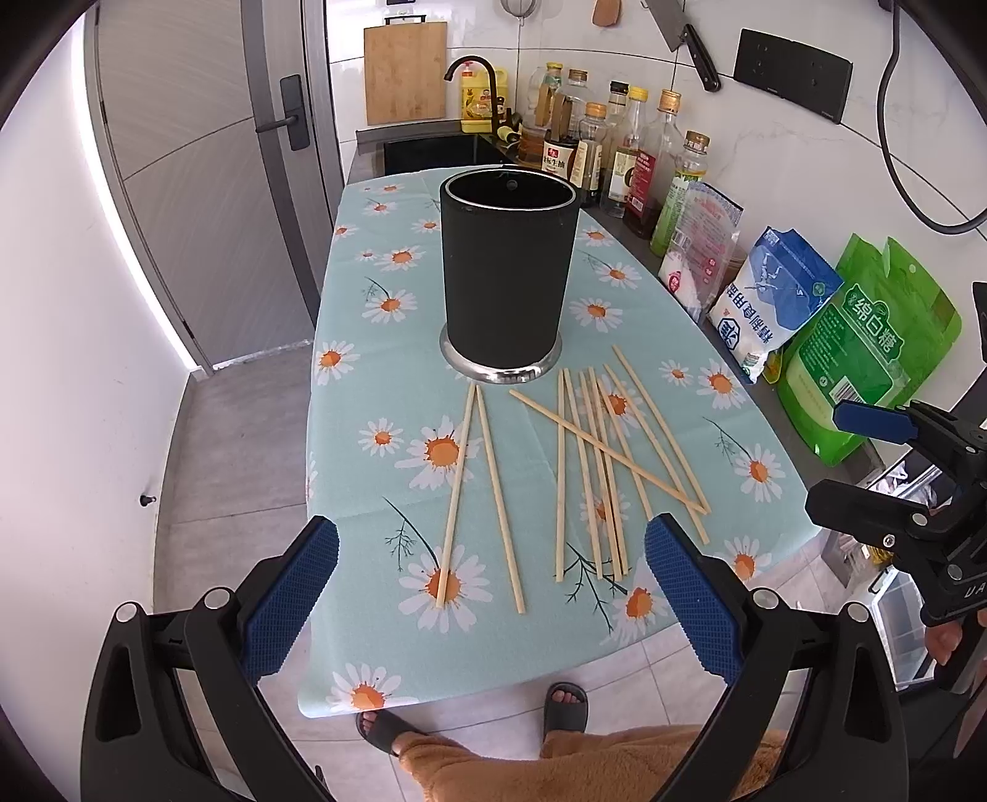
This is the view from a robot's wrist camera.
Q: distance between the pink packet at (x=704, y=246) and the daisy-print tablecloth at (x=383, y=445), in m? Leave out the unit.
0.404

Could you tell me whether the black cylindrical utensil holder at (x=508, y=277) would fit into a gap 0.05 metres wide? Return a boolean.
False

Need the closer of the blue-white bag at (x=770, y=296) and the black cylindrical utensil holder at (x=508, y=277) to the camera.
black cylindrical utensil holder

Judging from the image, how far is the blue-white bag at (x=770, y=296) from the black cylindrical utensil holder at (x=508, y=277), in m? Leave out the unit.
0.294

